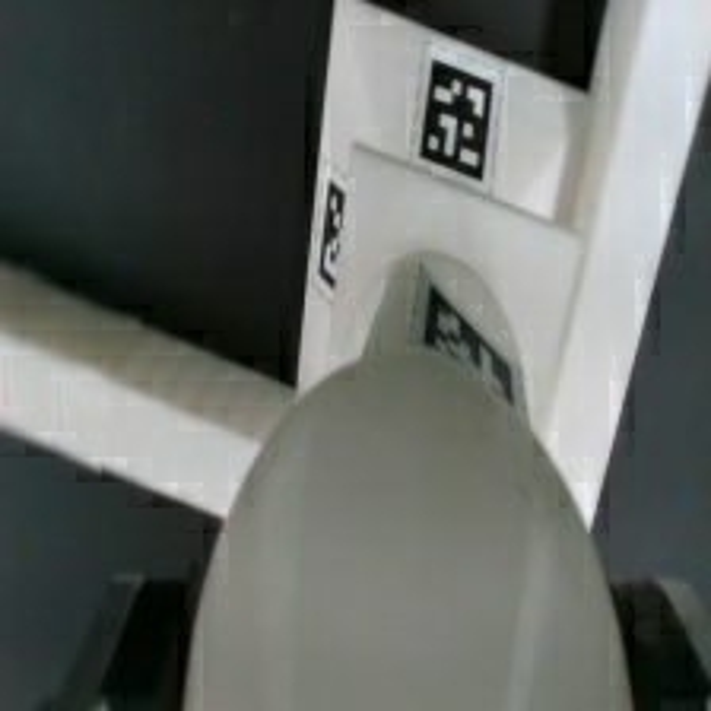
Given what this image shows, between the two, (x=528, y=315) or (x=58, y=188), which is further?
(x=58, y=188)

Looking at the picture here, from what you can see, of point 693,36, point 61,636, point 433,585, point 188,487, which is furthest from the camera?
point 61,636

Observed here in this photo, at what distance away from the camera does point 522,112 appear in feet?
0.525

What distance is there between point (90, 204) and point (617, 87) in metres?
0.188

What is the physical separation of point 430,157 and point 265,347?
0.083m

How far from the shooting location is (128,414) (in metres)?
0.179

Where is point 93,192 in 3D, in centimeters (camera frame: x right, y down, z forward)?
(-10.4, -3.5, 19.6)

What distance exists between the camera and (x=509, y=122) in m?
0.159

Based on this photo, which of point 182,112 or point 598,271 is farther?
point 182,112

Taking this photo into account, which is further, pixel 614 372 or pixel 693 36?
pixel 614 372

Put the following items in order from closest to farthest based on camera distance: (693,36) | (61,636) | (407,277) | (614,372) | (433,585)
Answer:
(433,585) → (407,277) → (693,36) → (614,372) → (61,636)

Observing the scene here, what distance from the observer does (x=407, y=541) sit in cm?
6.5

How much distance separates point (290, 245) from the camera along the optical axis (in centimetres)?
19.3

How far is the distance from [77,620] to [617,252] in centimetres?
24.8

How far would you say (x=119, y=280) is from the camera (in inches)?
8.00

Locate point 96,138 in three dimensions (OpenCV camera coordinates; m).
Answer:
(-0.100, -0.045, 0.191)

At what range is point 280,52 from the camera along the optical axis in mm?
178

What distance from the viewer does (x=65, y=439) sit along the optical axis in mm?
184

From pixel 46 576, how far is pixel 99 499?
0.041 m

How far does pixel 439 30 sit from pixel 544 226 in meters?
0.071

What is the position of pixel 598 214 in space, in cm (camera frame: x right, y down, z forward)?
(7.0, -2.3, 14.9)

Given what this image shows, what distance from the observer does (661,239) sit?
0.147 meters

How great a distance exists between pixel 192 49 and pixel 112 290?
0.066 meters
